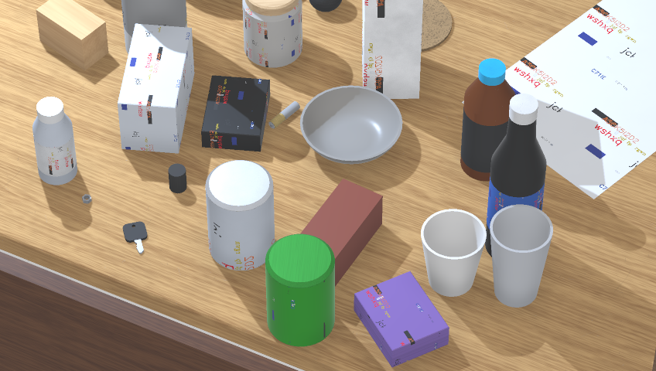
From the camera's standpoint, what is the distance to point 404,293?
2.662 m

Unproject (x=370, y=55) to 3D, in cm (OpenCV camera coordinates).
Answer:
(4.9, -15.1, 283.8)

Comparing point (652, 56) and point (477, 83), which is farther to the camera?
point (652, 56)

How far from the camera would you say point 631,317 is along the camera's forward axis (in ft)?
8.791

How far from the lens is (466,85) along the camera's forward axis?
291.0 cm

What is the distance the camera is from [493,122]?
273.5 cm

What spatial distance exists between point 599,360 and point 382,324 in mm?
238

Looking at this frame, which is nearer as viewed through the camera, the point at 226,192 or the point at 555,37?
the point at 226,192

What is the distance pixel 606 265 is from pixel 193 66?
0.553 m

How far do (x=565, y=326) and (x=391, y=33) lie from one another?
0.403 metres

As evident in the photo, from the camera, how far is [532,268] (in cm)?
263.1

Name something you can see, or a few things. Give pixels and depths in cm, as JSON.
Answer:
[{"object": "key", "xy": [135, 234], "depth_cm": 275.3}, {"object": "cup", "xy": [519, 253], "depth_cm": 260.2}]

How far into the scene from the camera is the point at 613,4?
2.999 metres

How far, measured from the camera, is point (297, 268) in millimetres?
2583

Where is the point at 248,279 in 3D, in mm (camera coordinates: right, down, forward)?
(-88, 104, 2715)

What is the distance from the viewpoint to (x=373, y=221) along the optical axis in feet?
8.978

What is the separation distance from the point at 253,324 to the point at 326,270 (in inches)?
5.38
